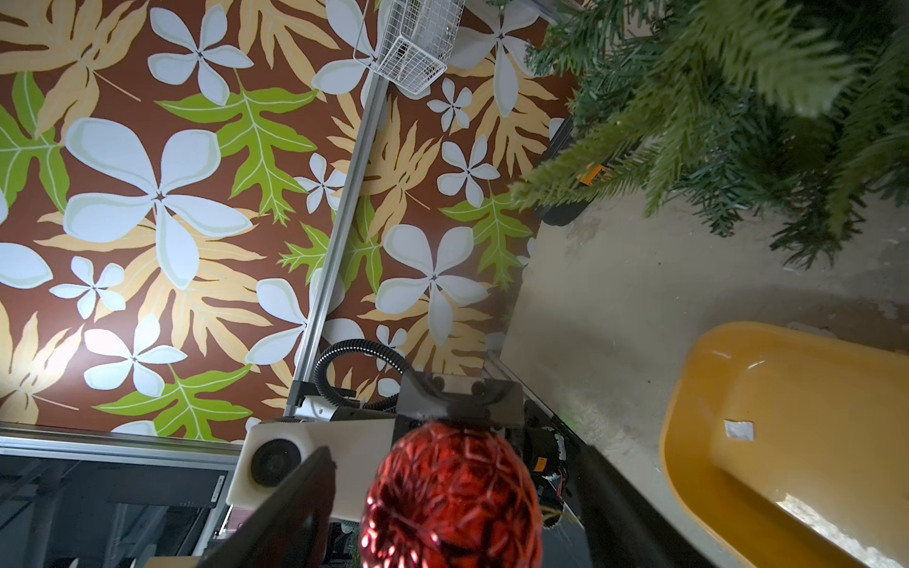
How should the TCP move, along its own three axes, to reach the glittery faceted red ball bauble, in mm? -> left: 0 millimeters; down: 2 millimeters; back: 11 millimeters
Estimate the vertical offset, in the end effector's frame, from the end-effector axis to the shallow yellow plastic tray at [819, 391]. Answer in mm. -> down: 103 millimeters
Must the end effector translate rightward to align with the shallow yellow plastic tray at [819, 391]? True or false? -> true
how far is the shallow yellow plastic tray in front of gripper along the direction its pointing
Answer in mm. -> 136 millimeters
